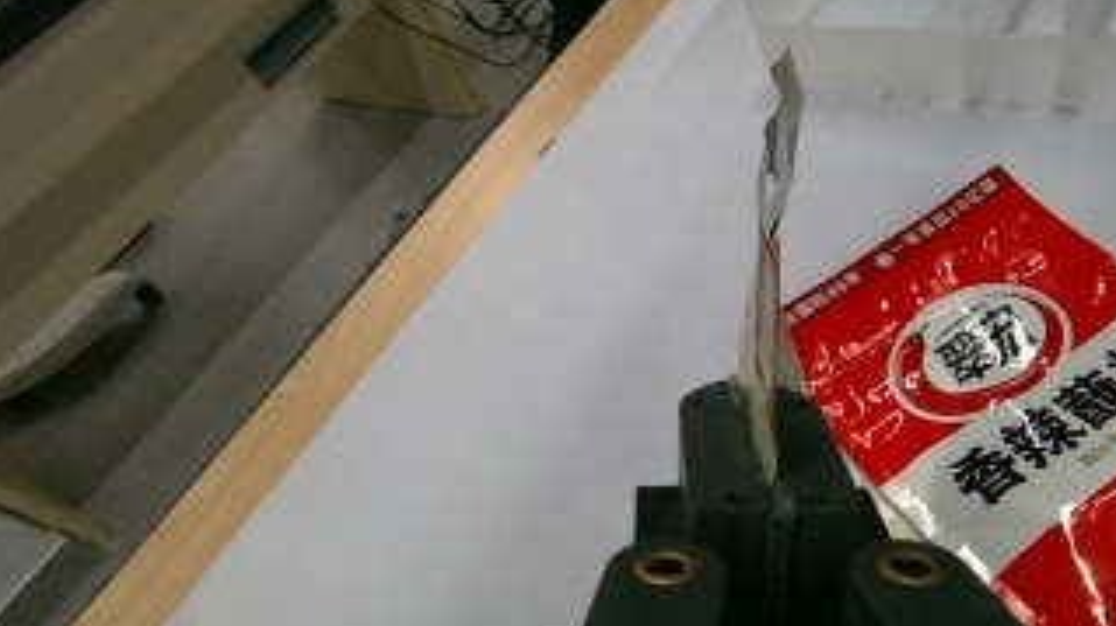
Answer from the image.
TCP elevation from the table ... 20.9 centimeters
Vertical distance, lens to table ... 30.6 centimeters
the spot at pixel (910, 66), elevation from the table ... 2.1 centimeters
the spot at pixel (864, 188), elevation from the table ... 0.0 centimeters
